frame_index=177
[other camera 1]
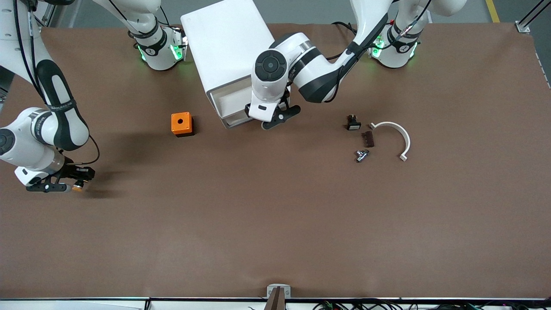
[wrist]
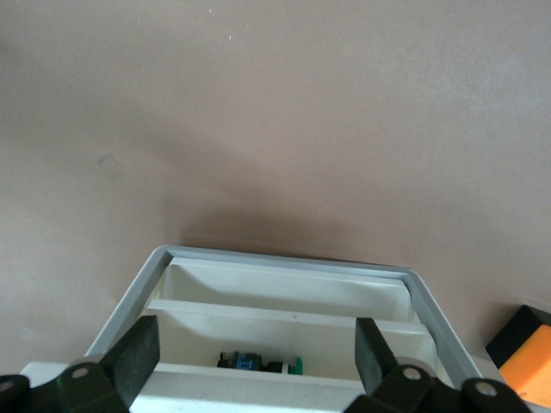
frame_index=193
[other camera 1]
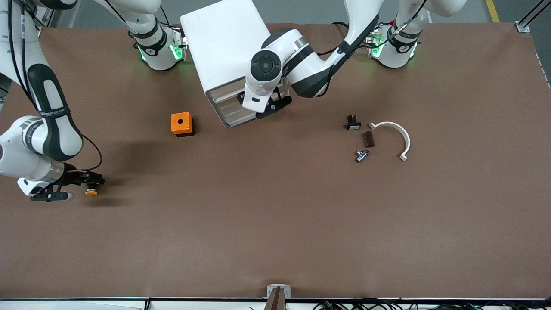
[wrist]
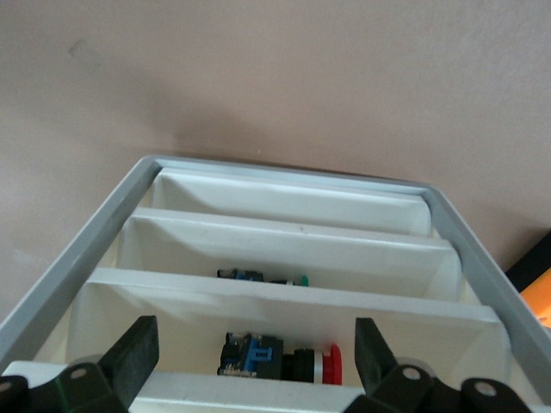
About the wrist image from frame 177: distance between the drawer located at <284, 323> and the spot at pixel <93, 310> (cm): 27.3
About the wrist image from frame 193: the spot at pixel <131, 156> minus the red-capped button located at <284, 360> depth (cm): 11.6
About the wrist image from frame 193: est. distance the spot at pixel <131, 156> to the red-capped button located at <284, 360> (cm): 24.4
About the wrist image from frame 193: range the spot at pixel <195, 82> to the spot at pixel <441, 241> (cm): 24.3
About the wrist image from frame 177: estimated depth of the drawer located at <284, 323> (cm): 29.0
